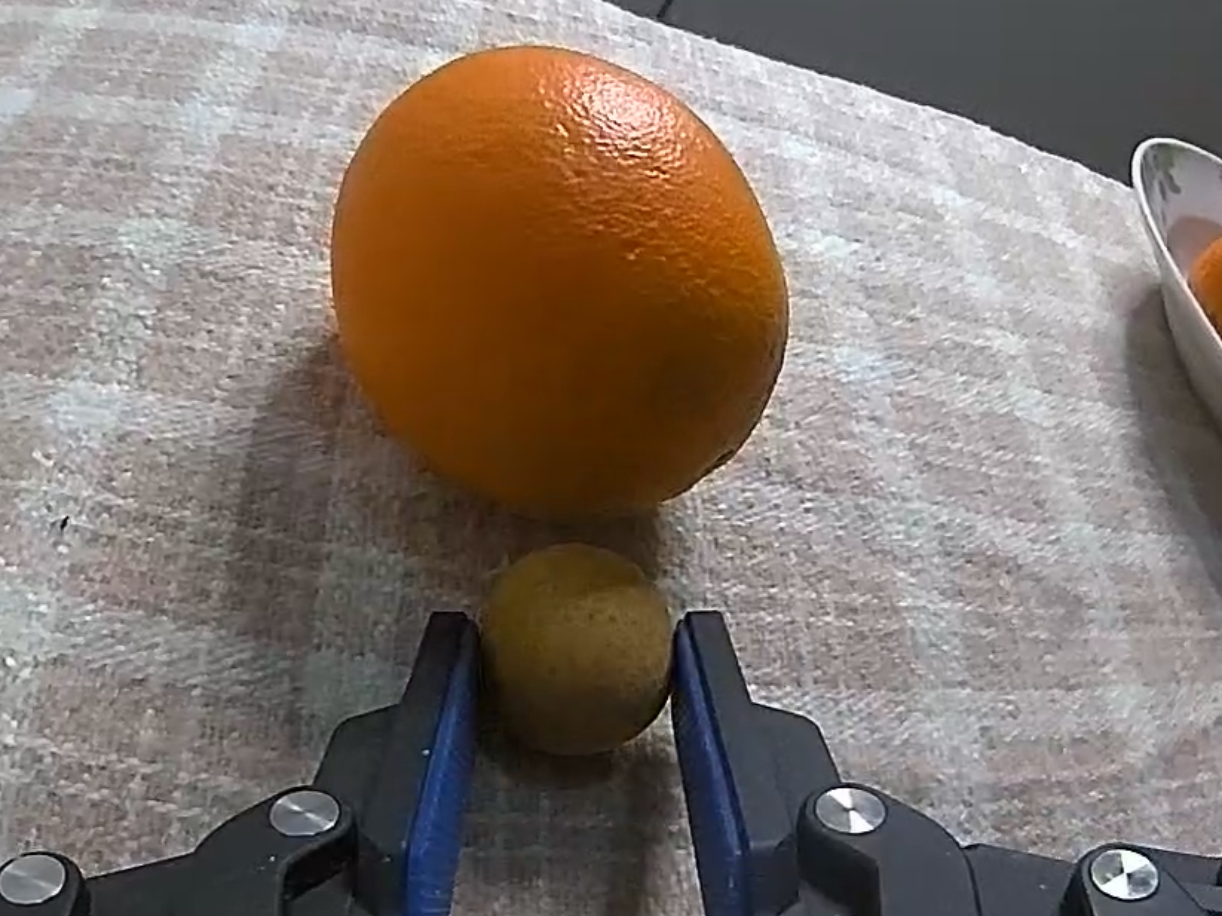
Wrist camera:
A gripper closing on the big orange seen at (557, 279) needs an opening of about 63 mm.
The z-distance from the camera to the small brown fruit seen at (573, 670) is 109 mm.
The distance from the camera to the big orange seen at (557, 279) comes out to 108 mm.
